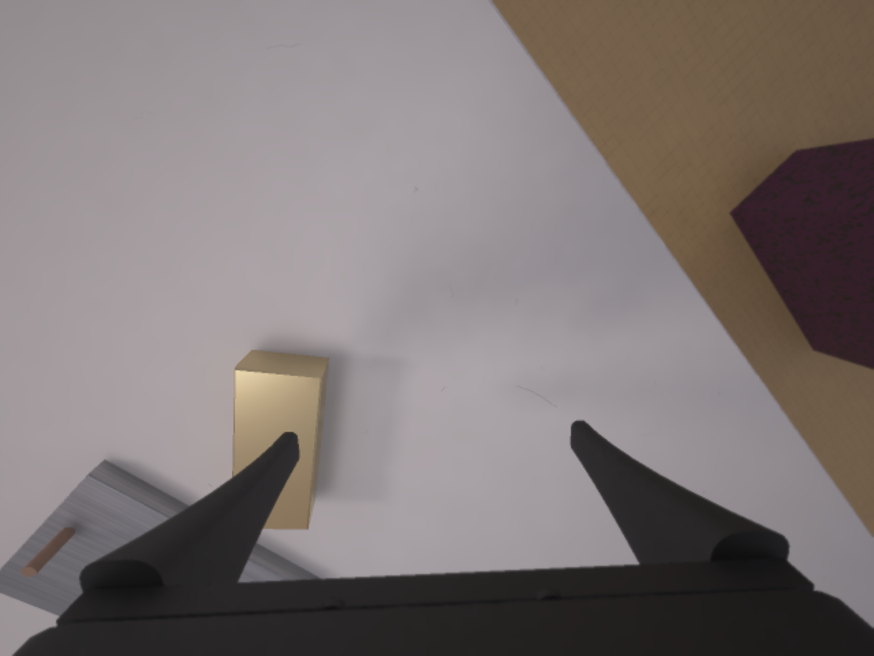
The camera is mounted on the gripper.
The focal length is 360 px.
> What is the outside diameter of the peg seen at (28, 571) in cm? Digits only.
0.5
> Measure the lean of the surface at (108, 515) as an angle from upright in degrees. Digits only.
90
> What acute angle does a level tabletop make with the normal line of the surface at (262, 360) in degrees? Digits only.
0
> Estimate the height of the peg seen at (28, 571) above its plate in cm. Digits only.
1.9
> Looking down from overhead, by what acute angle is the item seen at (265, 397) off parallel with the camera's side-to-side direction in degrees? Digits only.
80
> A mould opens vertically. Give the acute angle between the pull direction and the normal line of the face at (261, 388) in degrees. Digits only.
0
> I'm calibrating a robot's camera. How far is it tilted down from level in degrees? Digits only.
71
